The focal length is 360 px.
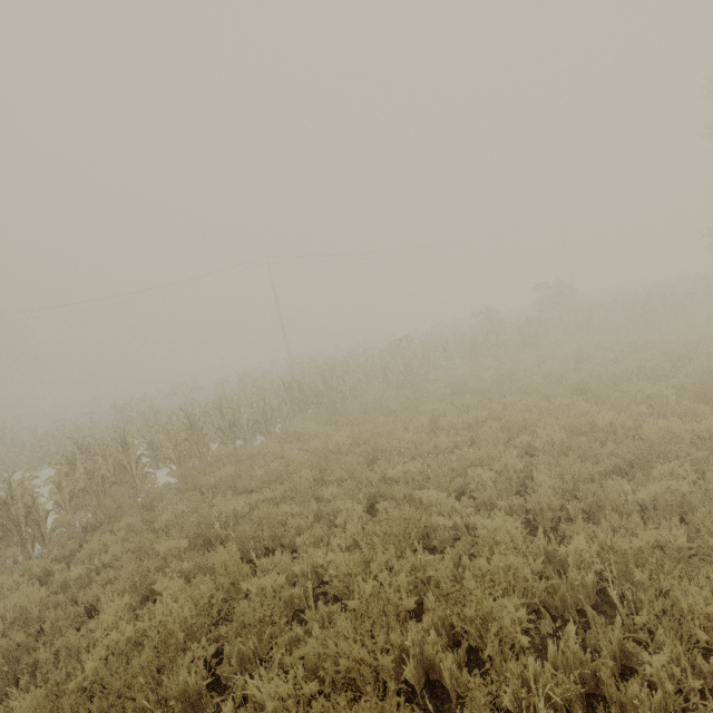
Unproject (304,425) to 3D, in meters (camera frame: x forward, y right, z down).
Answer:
(11.05, -1.61, 2.12)

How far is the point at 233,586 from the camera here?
193 inches

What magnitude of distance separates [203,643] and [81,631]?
1.69m

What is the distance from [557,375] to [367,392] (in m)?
7.10

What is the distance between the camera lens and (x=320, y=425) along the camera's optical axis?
1220cm

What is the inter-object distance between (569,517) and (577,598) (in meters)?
1.64

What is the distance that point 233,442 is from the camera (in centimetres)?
1170

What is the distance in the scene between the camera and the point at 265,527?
559 cm

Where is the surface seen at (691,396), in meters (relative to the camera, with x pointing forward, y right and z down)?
(7.93, 7.45, 0.88)

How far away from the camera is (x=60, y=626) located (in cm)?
468

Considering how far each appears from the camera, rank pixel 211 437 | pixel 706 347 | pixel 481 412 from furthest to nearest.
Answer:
pixel 211 437
pixel 706 347
pixel 481 412

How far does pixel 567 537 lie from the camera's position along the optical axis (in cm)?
439

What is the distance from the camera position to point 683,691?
2.71 meters

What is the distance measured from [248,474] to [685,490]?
25.5 ft

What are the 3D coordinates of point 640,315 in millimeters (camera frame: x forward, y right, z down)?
(17938, 14266, -2046)

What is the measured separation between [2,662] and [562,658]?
5549 mm

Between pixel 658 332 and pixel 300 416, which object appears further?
pixel 658 332

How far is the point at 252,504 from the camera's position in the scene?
7.03m

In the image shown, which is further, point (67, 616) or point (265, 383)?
point (265, 383)

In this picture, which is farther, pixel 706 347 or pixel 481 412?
pixel 706 347

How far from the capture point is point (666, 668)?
103 inches

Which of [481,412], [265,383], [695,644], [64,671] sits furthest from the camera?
[265,383]
